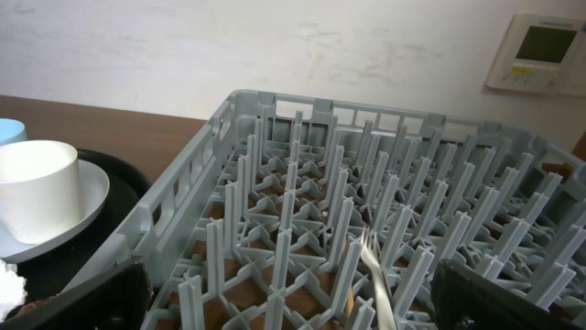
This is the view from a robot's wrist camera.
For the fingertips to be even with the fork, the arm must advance 19.7 cm.
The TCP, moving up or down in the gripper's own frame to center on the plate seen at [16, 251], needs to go 12.0 cm down.
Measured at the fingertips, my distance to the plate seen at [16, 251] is 32.1 cm.
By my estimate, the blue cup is 30.4 cm from the camera.
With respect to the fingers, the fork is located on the right.
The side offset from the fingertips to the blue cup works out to 28.4 cm to the left.
